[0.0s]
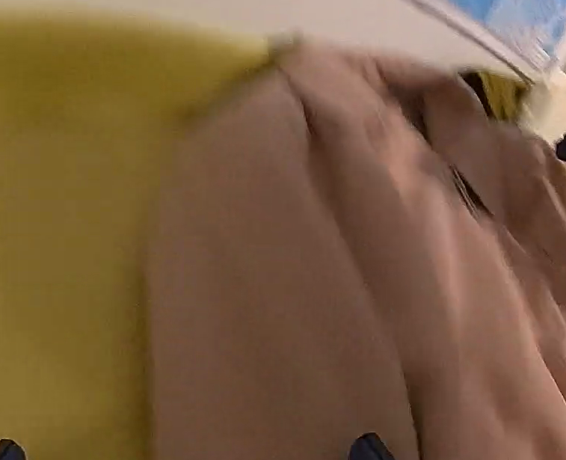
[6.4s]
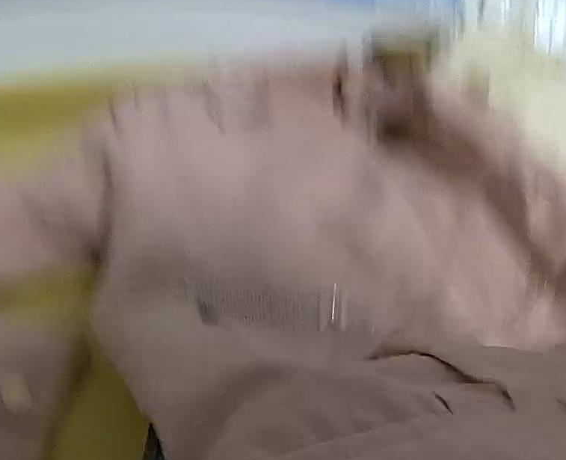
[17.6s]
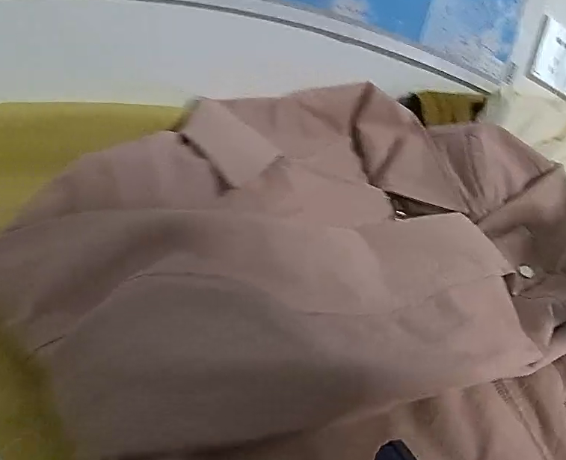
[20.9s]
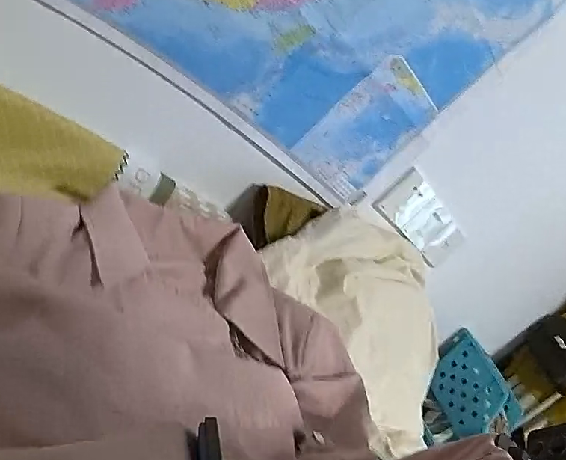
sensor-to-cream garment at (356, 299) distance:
21.7 inches
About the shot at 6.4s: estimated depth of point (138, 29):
20.1 inches
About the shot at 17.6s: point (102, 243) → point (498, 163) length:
13.8 inches
